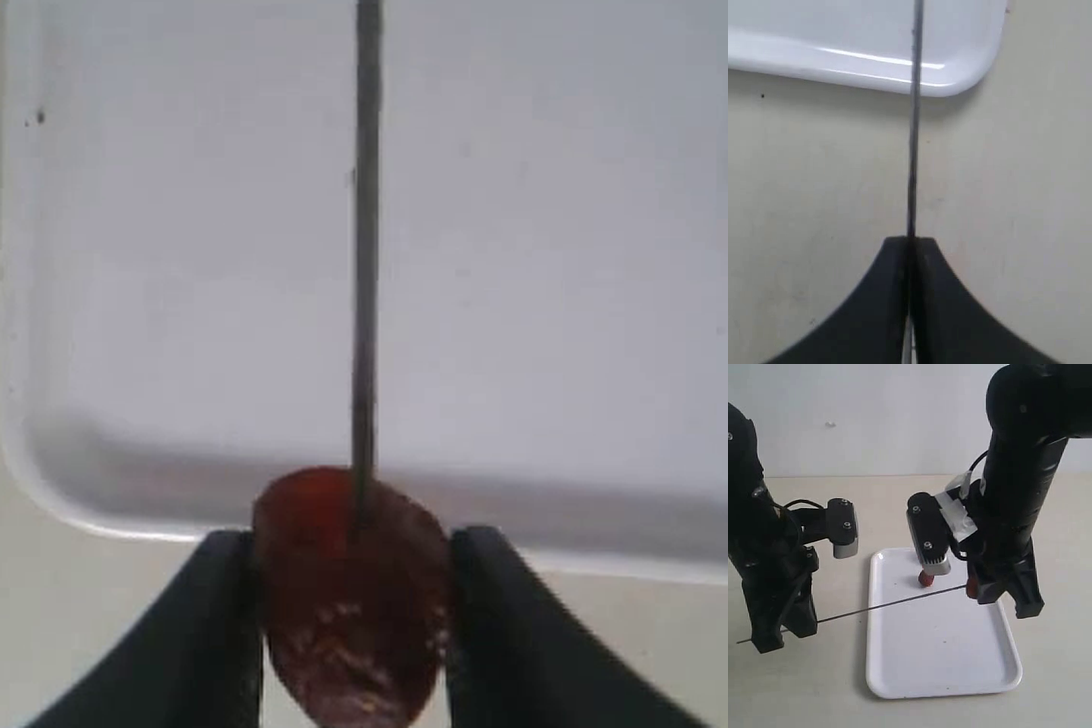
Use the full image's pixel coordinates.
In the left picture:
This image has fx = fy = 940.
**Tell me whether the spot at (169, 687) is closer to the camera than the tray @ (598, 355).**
yes

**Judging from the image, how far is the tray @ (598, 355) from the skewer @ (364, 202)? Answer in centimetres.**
roughly 7.2 cm

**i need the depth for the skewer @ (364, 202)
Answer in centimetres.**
roughly 21.9 cm

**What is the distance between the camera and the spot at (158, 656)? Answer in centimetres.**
roughly 8.6 cm

